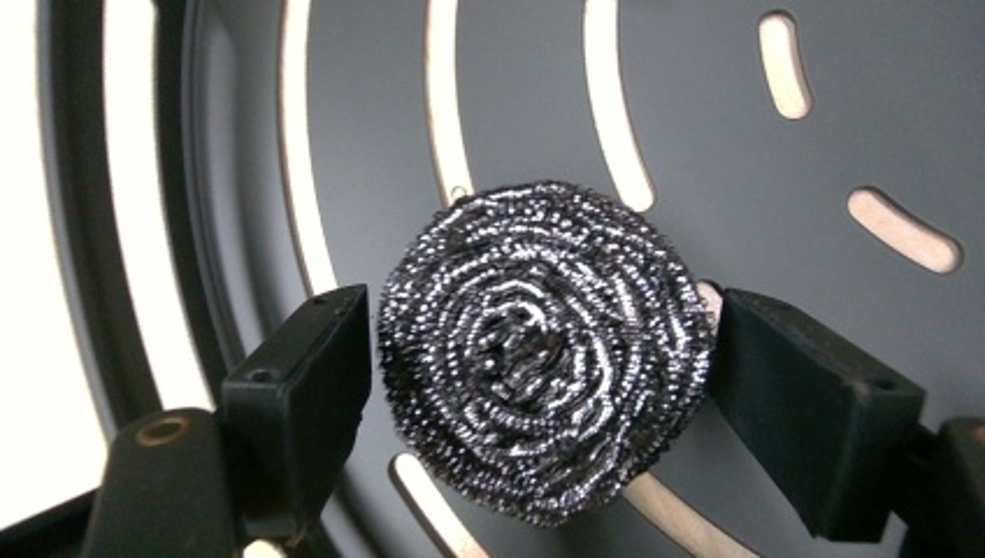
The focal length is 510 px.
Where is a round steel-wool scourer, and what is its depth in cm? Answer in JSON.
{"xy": [540, 349], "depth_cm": 7.0}
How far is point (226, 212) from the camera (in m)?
0.133
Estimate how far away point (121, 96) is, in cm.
14.2
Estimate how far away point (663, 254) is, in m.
0.076
